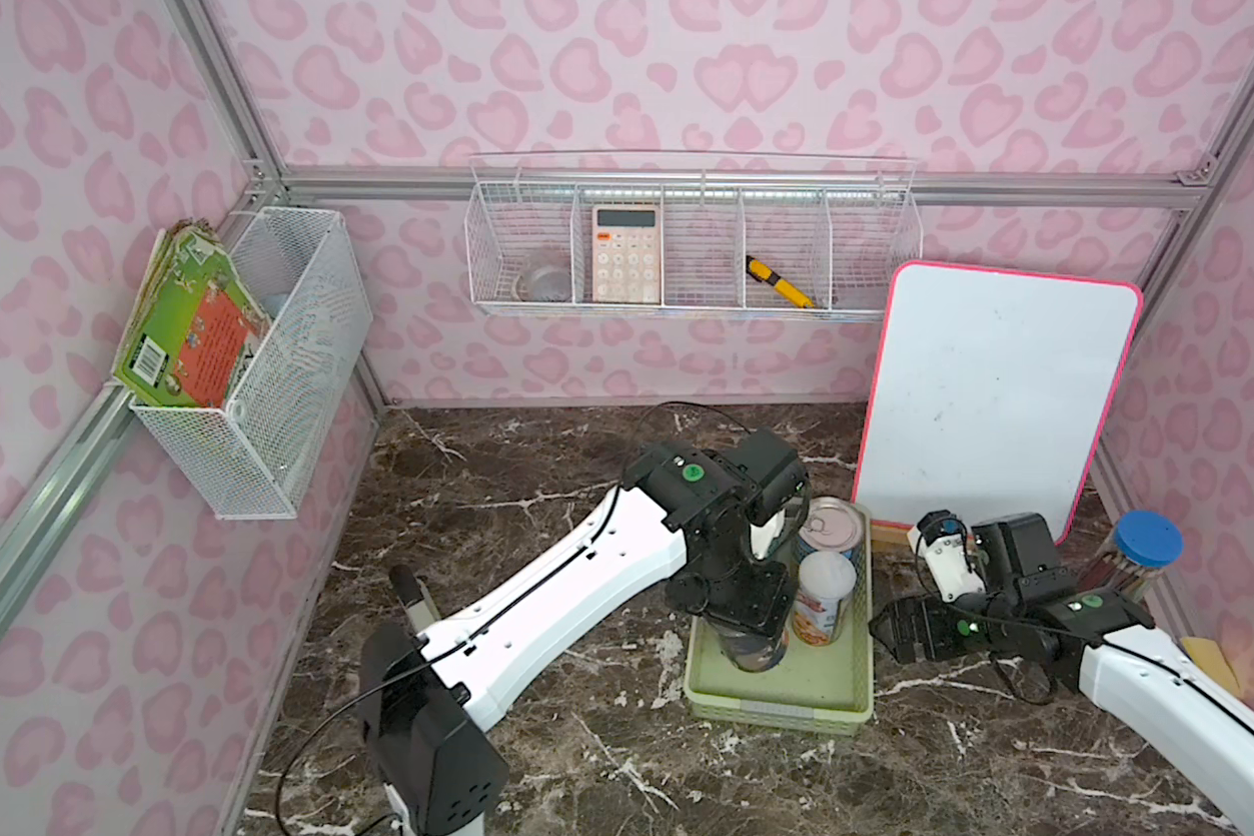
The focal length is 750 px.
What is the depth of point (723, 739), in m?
0.880
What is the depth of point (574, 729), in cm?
89.2
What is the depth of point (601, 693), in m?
0.920
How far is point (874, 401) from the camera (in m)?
0.946
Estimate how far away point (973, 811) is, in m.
0.830
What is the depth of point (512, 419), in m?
1.221
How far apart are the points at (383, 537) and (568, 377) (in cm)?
38.2
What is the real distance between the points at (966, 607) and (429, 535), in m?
0.732
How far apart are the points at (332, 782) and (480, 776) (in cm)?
51.1
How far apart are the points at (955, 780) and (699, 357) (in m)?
0.706
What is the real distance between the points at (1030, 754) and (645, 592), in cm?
59.1
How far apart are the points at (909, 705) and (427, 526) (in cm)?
69.9
